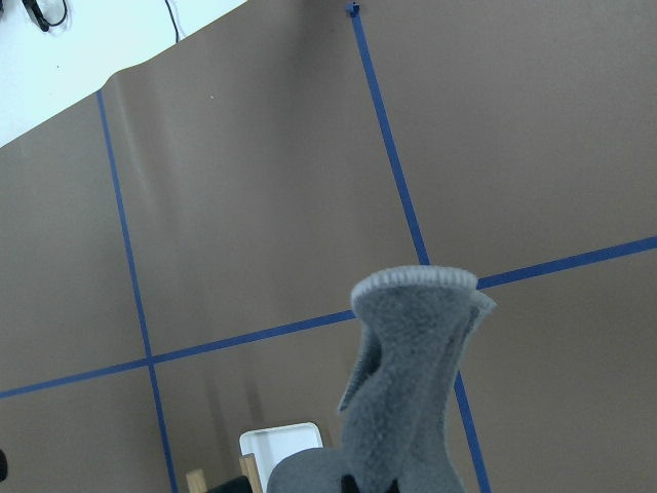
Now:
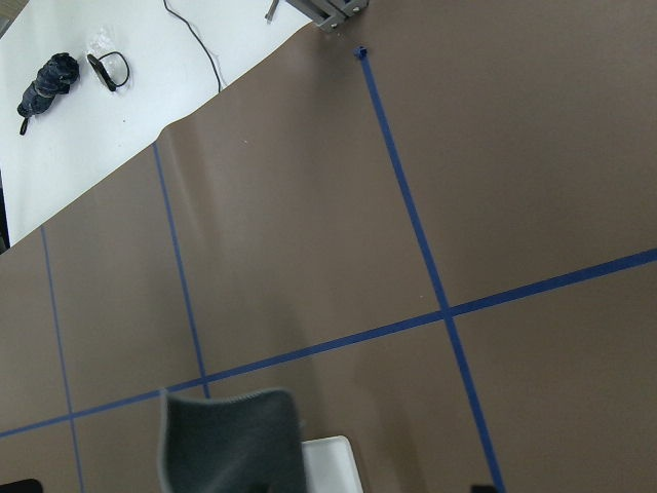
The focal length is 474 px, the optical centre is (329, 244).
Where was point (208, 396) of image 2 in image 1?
[154, 379]
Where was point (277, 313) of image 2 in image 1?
[240, 290]
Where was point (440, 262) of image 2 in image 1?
[430, 241]
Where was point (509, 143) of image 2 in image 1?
[513, 118]
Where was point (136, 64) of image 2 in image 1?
[75, 2]
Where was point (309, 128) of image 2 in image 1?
[288, 87]
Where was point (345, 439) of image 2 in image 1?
[314, 426]
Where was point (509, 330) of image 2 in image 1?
[500, 314]
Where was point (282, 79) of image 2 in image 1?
[259, 30]
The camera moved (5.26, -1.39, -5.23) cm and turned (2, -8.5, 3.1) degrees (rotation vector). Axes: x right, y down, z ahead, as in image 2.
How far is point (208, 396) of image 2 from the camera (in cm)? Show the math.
In image 1: (154, 379)
Lens distortion: small
Without the rotation = (154, 379) rotated by (-2, 8.5, -3.1) degrees = (236, 398)
Disparity in x = 236 - 208 = 28 px
Pixels from centre = 236 - 329 = -93 px
Depth = (focal length · move right - pixels from centre · move ahead) / disparity = (474 · 5.26 - (-93) · (-5.23)) / 28 = (2493.24 - 486.39) / 28 = 2006.85 / 28 = 71.7 cm
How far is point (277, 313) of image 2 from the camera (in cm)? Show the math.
In image 1: (240, 290)
Lens distortion: small
Without the rotation = (240, 290) rotated by (-2, 8.5, -3.1) degrees = (314, 309)
Disparity in x = 314 - 277 = 37 px
Pixels from centre = 314 - 329 = -15 px
Depth = (focal length · move right - pixels from centre · move ahead) / disparity = (474 · 5.26 - (-15) · (-5.23)) / 37 = (2493.24 - 78.45) / 37 = 2414.79 / 37 = 65.3 cm
